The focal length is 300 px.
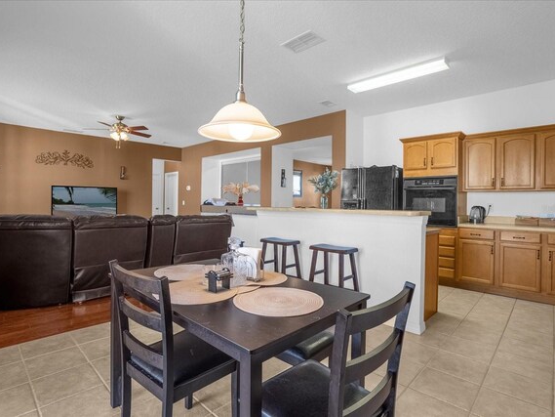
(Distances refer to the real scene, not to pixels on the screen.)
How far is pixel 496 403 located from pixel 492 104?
415 cm

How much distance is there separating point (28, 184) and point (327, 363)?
7.36 m

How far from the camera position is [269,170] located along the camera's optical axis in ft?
20.9

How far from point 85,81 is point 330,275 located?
417 cm

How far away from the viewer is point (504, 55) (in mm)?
3362

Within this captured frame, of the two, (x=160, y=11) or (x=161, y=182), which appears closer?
(x=160, y=11)

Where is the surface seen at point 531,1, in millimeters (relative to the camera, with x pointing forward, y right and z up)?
(2497, 2044, 1671)

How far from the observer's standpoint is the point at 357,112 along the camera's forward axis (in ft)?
17.7

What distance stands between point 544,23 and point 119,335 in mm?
4163

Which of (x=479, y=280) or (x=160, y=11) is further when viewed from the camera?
(x=479, y=280)

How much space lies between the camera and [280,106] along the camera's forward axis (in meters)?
5.08

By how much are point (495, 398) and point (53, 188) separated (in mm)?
8148

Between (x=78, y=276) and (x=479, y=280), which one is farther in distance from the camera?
(x=479, y=280)

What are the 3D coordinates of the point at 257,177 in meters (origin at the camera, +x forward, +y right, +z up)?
(8.00, -0.56, 0.84)

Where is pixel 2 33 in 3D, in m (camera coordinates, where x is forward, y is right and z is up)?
(2.91, -2.76, 1.75)

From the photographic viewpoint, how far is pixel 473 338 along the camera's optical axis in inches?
104

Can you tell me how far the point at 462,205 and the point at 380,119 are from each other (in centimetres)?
201

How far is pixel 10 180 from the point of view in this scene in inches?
244

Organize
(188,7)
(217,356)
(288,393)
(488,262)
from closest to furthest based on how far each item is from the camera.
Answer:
1. (288,393)
2. (217,356)
3. (188,7)
4. (488,262)

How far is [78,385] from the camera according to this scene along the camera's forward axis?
5.92ft

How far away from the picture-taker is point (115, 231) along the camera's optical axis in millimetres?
3248

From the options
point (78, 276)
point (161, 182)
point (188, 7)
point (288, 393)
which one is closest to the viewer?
point (288, 393)

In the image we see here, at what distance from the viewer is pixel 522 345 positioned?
253cm
